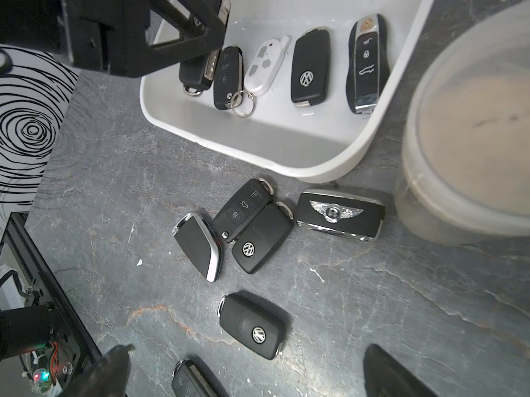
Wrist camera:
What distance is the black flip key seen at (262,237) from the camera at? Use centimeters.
22.3 cm
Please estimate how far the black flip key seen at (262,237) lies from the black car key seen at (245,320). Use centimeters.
7.2 cm
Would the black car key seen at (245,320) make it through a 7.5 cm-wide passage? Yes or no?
Yes
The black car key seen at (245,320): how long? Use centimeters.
6.7 cm
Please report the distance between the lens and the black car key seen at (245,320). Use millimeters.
218 mm
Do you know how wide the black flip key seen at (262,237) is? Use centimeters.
3.4 cm
